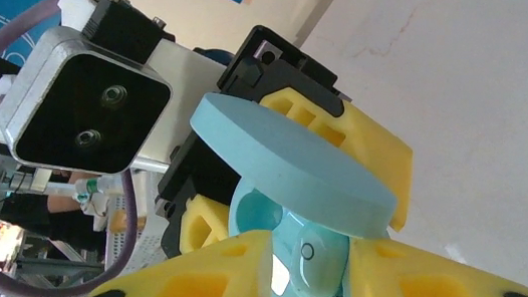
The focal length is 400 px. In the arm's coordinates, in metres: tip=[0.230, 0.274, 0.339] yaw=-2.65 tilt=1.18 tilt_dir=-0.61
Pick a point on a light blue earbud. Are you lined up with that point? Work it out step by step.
Light blue earbud: pixel (326, 270)
Spot straight below the gripper: (323, 250)
Error right in the picture ≈ 0.000 m
Error up in the picture ≈ -0.004 m
Picture right, in the arm's axes = (cos(yaw), sin(yaw)) = (cos(-2.65), sin(-2.65)) = (-0.882, -0.472)
Picture up, in the arm's axes = (-sin(yaw), cos(yaw)) = (0.472, -0.882)
Move = error right × picture right + error up × picture up = 0.000 × (-0.882, -0.472) + (-0.004) × (0.472, -0.882) = (-0.002, 0.004) m
New position = tip + move = (0.230, 0.274) + (-0.002, 0.004) = (0.228, 0.278) m
Distance to move = √((-0.002)² + 0.004²) = 0.004 m
Lined up (within 0.02 m)? 0.004 < 0.02, so yes
